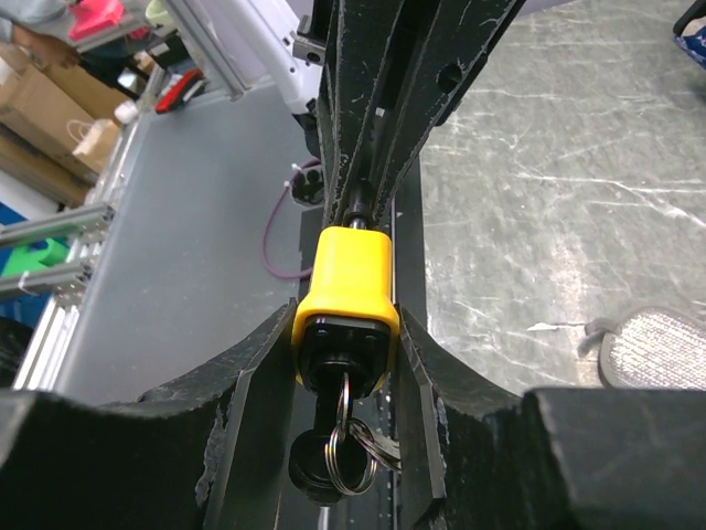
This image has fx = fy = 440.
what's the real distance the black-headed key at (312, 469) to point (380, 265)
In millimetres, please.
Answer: ~58 millimetres
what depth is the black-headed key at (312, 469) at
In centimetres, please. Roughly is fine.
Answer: ~11 centimetres
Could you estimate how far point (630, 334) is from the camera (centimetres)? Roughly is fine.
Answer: ~39 centimetres
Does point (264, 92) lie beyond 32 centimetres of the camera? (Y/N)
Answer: Y
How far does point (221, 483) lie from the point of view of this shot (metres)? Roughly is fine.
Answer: ~0.07 metres
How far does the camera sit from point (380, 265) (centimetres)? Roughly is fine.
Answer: ~13 centimetres
